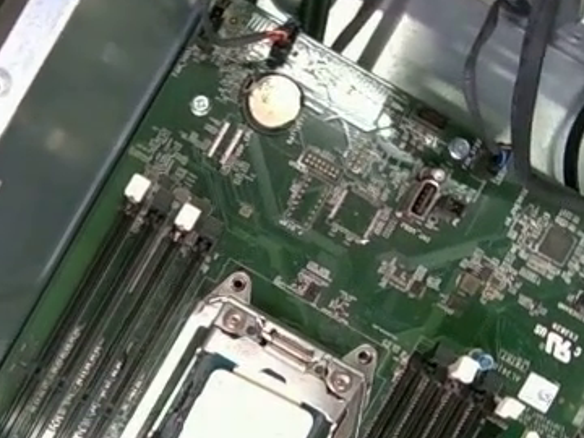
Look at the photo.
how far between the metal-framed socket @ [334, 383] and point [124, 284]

Approximately 8.7 cm

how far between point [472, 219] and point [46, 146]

Approximately 16.8 cm

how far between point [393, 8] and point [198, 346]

Approximately 15.8 cm

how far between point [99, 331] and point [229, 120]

Approximately 9.4 cm

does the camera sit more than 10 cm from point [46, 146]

Yes

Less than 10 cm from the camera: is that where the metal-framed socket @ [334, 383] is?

No

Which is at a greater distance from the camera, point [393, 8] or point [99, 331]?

Point [393, 8]

